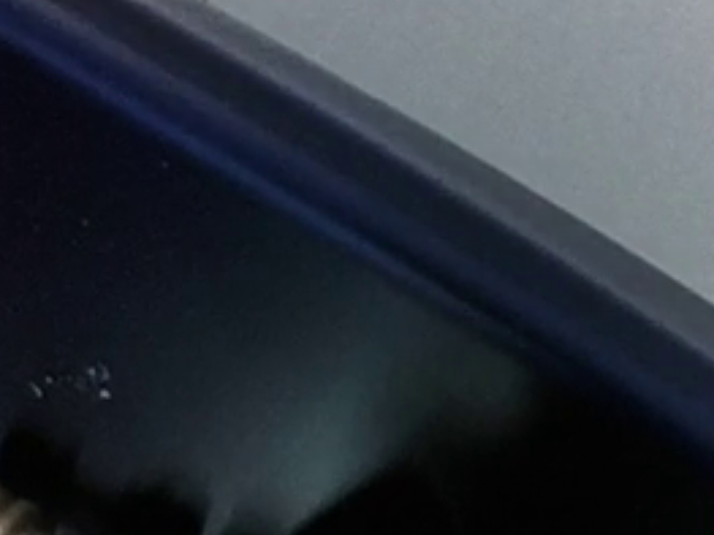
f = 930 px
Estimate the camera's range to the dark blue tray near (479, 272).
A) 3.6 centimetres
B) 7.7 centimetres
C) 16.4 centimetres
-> A
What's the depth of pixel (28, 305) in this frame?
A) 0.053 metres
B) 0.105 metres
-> B
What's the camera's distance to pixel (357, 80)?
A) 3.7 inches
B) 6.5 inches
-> A
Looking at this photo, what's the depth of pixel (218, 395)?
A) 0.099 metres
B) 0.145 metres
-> A
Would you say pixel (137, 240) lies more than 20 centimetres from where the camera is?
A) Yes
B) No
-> B
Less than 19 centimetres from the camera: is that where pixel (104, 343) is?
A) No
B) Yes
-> B
